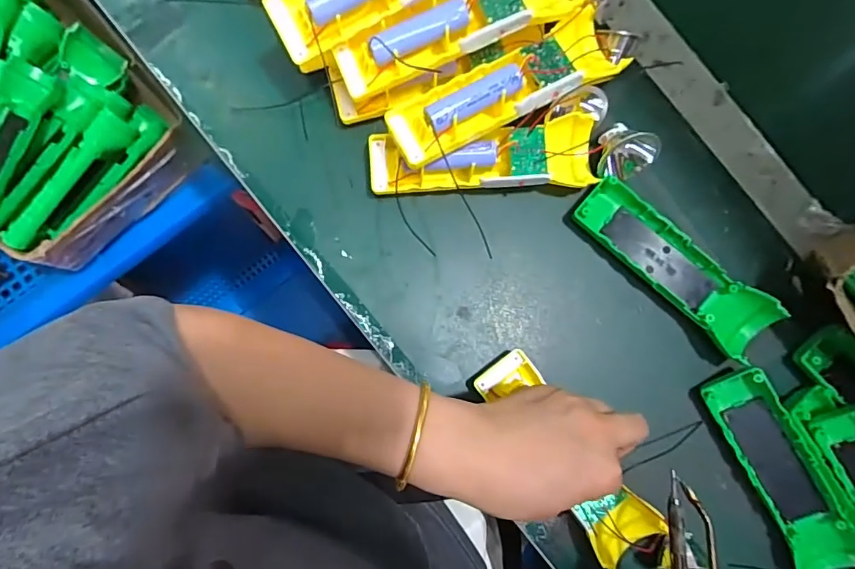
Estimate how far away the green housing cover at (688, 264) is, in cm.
36.2
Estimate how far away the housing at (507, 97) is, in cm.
33.0
